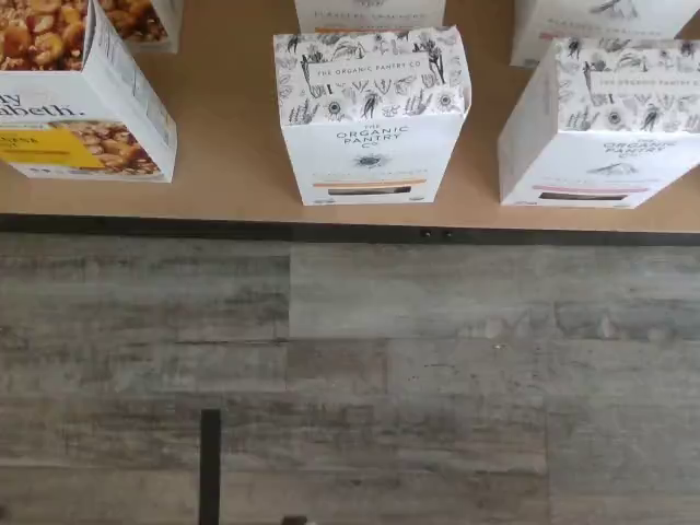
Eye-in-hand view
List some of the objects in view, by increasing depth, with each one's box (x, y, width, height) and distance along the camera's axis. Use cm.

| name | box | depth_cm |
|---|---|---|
| white patterned box | [273, 27, 198, 178] | 42.2 |
| white patterned box | [499, 38, 201, 171] | 42.3 |
| white patterned box | [0, 0, 177, 183] | 44.4 |

